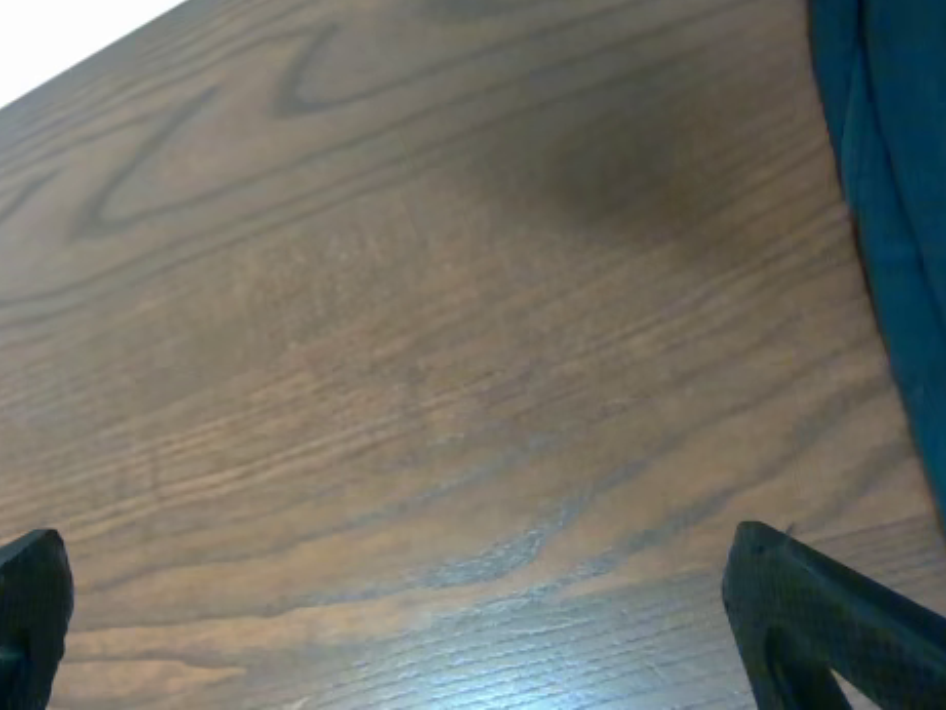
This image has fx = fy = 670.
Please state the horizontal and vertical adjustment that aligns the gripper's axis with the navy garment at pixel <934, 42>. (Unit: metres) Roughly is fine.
right by 0.19 m, then up by 0.07 m

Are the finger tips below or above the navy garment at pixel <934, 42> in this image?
below

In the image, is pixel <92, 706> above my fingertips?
no

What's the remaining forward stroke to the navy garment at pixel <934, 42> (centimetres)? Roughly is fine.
18 cm

